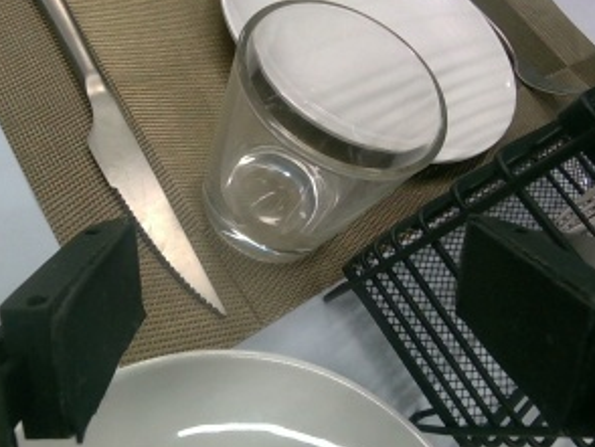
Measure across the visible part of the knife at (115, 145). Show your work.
Actual span ≈ 2.0 cm
Endpoints: (95, 156), (135, 136)
Span in the image = √((135 - 95)² + (156 - 136)²) = 45 px
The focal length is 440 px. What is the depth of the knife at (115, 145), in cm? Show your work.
Distance = focal length · actual span / span in the image = 440 · 2.0 / 45 = 19.6 cm
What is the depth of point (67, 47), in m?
0.214
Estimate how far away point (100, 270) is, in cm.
7.7
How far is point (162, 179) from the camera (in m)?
0.201
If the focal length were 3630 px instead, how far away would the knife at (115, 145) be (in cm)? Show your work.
Distance = focal length · actual span / span in the image = 3630 · 2.0 / 45 = 161.3 cm
